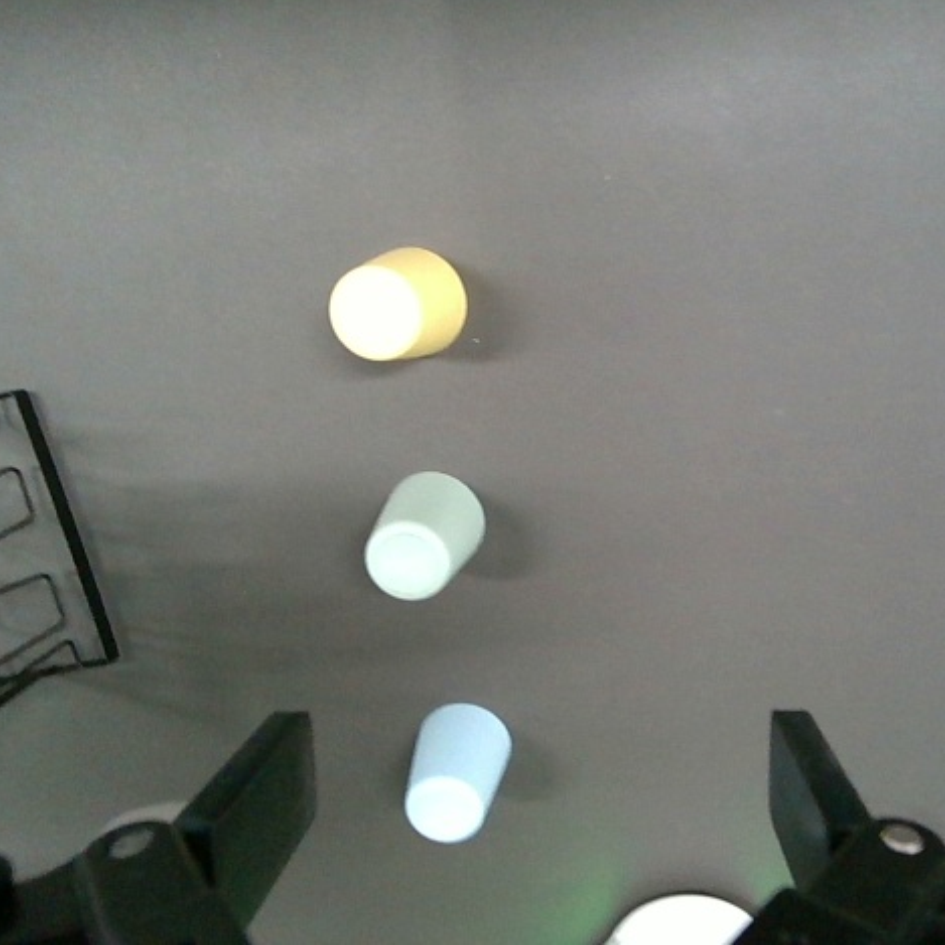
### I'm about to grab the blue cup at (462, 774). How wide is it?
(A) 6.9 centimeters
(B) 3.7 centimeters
A

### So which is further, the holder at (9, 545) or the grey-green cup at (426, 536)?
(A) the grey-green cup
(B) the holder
B

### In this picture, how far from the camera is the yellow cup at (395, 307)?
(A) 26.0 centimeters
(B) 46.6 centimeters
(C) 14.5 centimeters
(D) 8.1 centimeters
B

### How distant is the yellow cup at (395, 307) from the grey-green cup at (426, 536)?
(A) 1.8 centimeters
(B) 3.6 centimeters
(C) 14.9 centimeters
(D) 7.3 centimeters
C

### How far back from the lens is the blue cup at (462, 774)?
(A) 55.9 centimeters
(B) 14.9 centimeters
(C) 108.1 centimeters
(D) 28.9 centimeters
A

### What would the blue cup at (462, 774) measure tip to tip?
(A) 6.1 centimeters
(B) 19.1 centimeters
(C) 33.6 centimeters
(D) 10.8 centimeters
D

